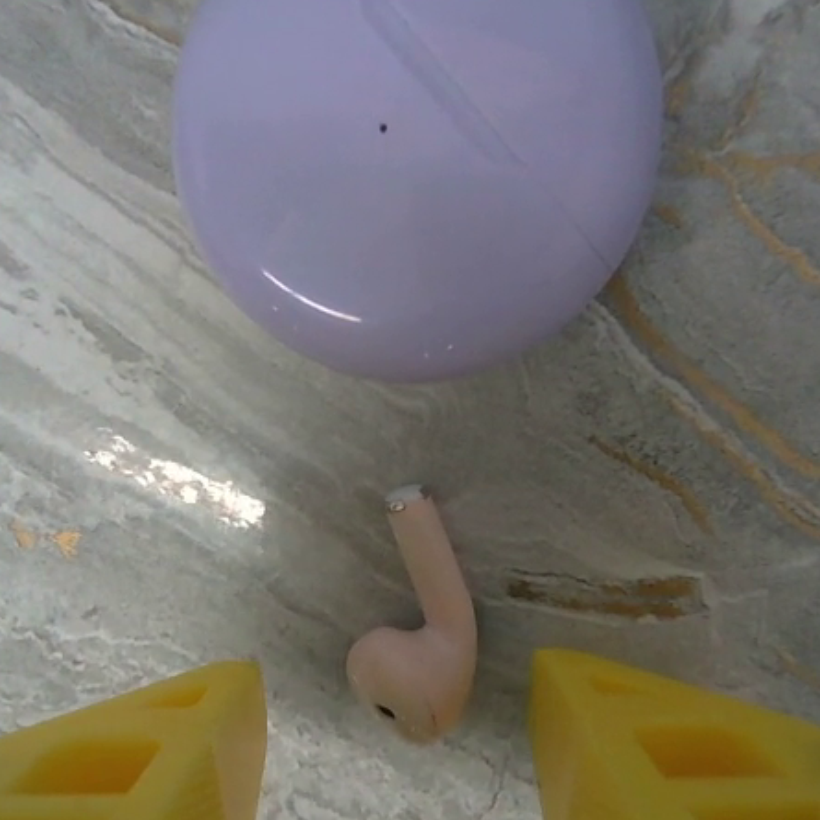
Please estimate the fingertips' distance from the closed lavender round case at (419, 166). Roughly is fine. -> Distance is 0.06 metres.
